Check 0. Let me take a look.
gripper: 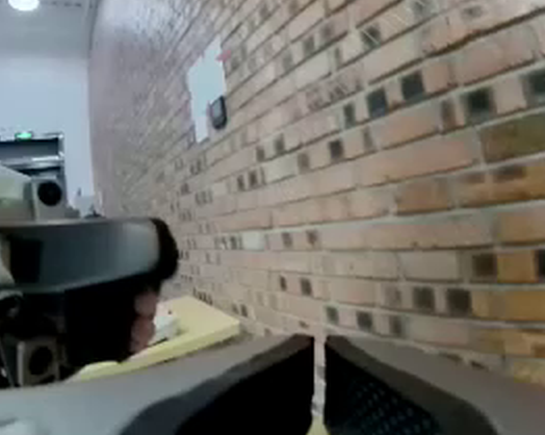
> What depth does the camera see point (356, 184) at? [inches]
23.3
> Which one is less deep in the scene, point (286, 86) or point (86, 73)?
point (286, 86)
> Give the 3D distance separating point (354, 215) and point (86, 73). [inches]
241.2
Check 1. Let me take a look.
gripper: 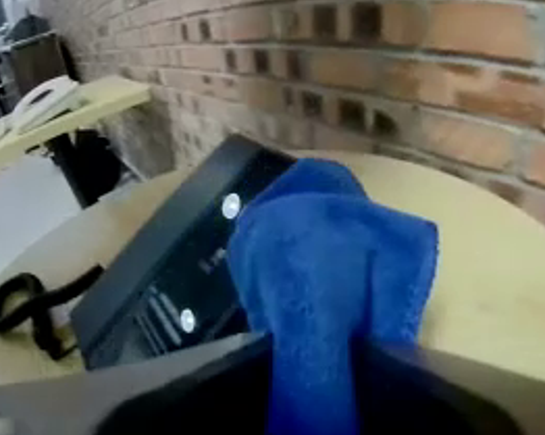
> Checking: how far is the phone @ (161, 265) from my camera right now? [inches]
8.0
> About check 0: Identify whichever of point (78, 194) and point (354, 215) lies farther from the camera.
point (78, 194)
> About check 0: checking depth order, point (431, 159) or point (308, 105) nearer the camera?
point (431, 159)
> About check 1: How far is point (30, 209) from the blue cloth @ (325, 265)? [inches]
105.3
